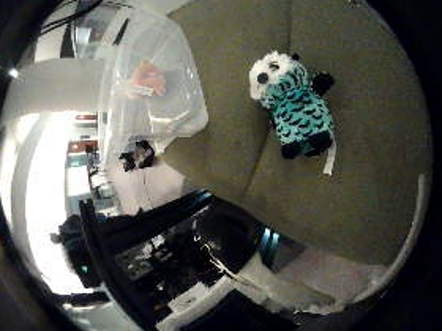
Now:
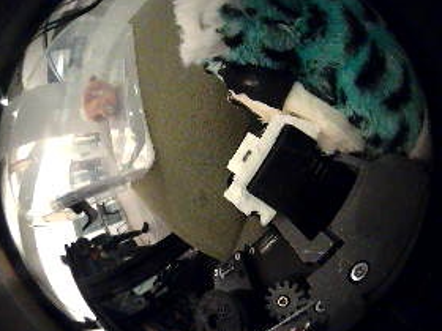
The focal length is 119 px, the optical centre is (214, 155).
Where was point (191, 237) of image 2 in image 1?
[218, 180]
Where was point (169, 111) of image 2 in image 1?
[223, 97]
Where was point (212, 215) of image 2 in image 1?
[240, 155]
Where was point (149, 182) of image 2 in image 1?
[190, 142]
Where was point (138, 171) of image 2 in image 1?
[198, 127]
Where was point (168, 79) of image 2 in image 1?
[223, 80]
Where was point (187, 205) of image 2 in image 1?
[223, 153]
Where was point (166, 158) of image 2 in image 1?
[215, 123]
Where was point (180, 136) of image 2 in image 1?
[229, 111]
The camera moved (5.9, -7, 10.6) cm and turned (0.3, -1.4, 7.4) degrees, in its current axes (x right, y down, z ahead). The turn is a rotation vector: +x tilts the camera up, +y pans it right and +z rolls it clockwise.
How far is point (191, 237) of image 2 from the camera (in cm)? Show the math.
Match in image 1: (218, 180)
Lens distortion: too large to triangulate
Estimated depth: about 16.1 cm
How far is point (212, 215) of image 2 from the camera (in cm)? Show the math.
Match in image 1: (240, 155)
Lens distortion: small
Without the rotation = (240, 155) rotated by (-0.3, 1.4, -7.4) degrees = (243, 152)
Parallax in y = 152 - 215 = -63 px
Pixels from centre = 152 - 155 = -3 px
Depth = (focal length * move down - pixels from centre * move ahead) / parallax = (119 * (-7) - (-3) * 10.6) / (-63) = (-833 - (-31.8)) / (-63) = -801.2 / (-63) = 12.7 cm
